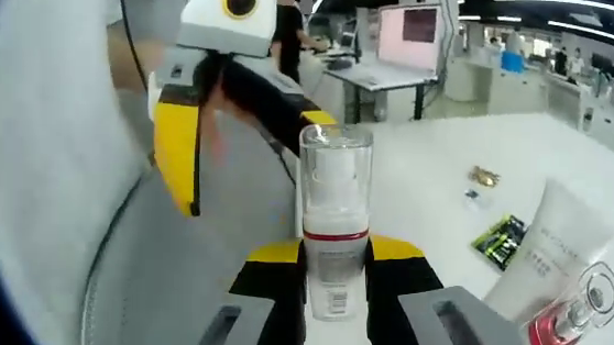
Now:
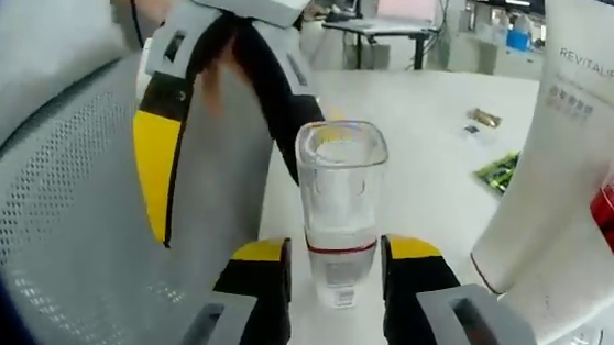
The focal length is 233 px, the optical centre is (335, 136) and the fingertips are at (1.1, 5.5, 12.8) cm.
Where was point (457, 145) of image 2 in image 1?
[457, 212]
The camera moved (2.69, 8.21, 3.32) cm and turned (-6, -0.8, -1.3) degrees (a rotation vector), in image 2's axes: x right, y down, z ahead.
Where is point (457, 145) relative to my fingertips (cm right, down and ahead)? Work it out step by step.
Match in image 1: (457, 212)
Lens distortion: too large to triangulate
Depth by eye: about 29.7 cm
Right of the camera: about 17.1 cm
Down from the camera: about 1.2 cm
From the fingertips = (right, down, depth) - fingertips = (17.1, 1.2, 29.7) - (1.1, 5.5, 12.8) = (16.0, -4.3, 16.9) cm
If I closed now, would that point be between the fingertips? no
